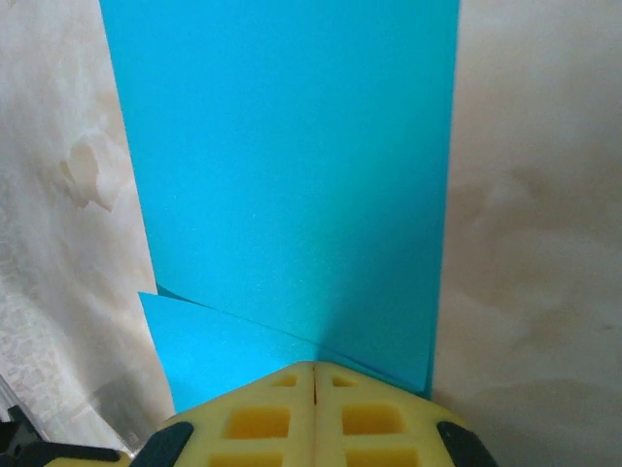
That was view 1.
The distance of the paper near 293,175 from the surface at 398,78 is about 3.1 cm.
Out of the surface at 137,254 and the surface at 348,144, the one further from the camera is the surface at 137,254.
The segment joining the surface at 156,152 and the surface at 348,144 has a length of 6.9 cm.
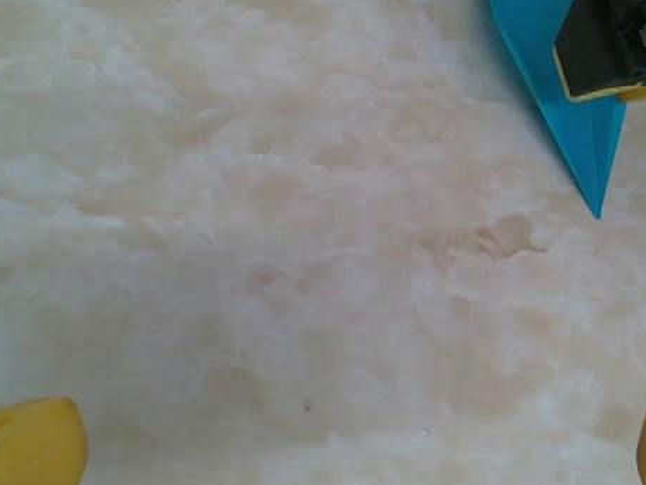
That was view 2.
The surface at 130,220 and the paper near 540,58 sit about 27.4 cm from each other.
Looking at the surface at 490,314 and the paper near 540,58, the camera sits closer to the surface at 490,314.
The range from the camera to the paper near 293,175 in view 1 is 8.4 cm.
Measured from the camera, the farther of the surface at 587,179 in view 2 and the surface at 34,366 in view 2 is the surface at 587,179 in view 2.
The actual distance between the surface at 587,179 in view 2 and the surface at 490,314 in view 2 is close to 12.0 cm.
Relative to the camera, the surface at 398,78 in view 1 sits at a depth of 6.3 cm.
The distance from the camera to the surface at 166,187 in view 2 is 30.2 cm.
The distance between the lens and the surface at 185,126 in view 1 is 10.3 cm.
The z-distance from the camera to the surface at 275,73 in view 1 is 7.9 cm.
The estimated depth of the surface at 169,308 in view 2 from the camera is 27.3 cm.
